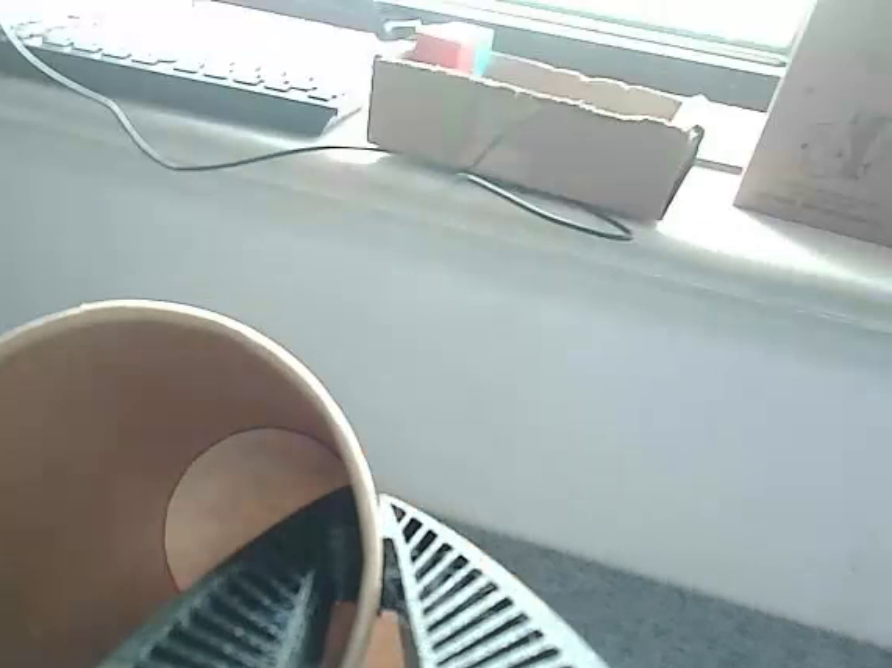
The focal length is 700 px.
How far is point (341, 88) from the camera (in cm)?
45.6
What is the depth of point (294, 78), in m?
0.460
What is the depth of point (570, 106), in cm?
37.1
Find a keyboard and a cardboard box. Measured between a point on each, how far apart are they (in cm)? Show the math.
Keyboard: at (213, 61), depth ≈ 46.8 cm
Cardboard box: at (605, 144), depth ≈ 37.5 cm
Difference in the image plane ≈ 24.9 cm
Depth difference = 46.8 - 37.5 = 9.3 cm
Distance = sqrt(difference in the image plane^2 + depth difference^2) = sqrt(24.9^2 + 9.3^2) = 26.6 cm
